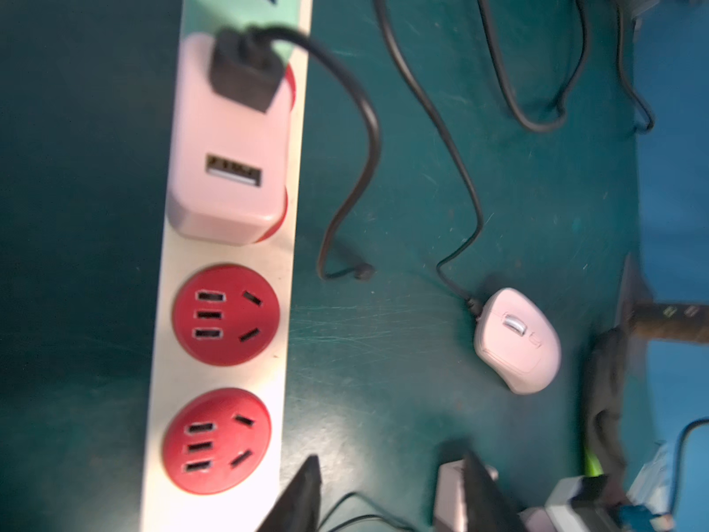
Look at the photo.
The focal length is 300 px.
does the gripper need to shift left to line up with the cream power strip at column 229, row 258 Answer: Yes
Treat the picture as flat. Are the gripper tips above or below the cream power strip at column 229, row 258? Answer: Below
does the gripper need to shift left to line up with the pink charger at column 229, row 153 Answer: Yes
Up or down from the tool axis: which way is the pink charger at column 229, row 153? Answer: up
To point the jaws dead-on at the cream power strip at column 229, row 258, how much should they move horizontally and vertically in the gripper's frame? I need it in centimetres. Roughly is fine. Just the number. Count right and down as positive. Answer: (-6, -5)
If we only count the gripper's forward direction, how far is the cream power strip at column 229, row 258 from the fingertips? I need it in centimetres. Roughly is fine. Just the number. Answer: 4
